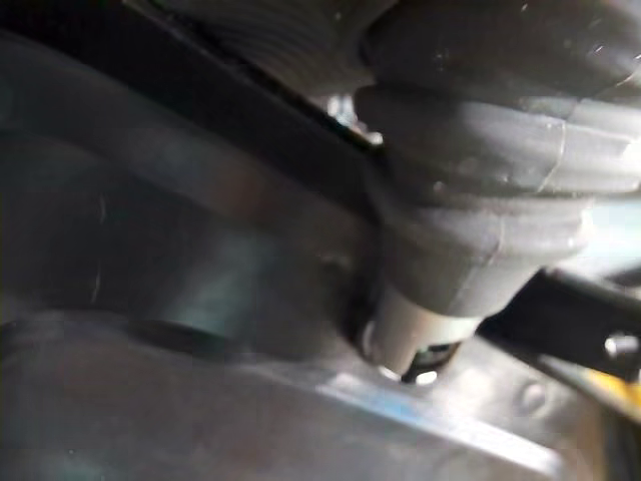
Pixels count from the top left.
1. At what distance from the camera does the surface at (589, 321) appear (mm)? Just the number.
105
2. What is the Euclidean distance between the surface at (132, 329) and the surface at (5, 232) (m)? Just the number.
0.040
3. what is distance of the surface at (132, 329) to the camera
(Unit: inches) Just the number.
3.7
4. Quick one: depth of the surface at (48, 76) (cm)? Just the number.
7.7
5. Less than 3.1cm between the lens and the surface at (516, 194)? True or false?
false
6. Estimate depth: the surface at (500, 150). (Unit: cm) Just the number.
4.5
